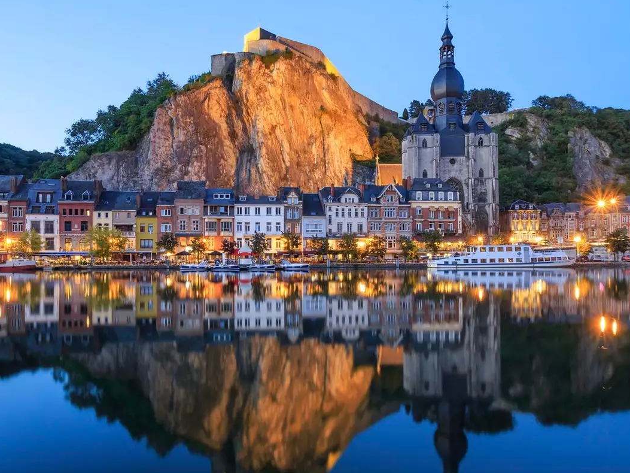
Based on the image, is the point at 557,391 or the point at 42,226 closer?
the point at 557,391

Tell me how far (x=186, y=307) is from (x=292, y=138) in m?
56.4

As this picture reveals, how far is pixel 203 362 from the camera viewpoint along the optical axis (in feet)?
37.6

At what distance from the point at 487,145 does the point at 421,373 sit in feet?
242

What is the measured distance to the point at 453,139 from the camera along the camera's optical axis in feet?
265

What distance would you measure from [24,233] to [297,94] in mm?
36981

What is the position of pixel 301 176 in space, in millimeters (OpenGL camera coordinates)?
(-1716, 7272, -75622)

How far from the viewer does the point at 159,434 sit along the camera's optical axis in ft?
24.5

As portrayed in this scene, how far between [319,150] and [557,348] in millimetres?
66699

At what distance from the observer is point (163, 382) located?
9934 millimetres

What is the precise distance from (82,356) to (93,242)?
46456 mm

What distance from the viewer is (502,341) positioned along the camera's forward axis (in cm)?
1403

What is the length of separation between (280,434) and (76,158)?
72.3 metres

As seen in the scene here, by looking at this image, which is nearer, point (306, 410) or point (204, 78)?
point (306, 410)

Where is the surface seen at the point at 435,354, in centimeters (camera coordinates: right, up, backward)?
(241, -237, -1263)

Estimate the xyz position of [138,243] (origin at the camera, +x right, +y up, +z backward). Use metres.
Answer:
(-17.49, -0.68, -60.89)

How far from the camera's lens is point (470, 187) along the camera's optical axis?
3139 inches

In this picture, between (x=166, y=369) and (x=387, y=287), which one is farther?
(x=387, y=287)

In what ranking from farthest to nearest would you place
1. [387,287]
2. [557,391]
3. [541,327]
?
[387,287]
[541,327]
[557,391]

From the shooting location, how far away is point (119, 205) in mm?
61276

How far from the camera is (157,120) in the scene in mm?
71921

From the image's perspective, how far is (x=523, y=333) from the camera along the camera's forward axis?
50.0 ft

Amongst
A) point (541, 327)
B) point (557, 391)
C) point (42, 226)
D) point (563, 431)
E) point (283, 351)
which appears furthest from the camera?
point (42, 226)
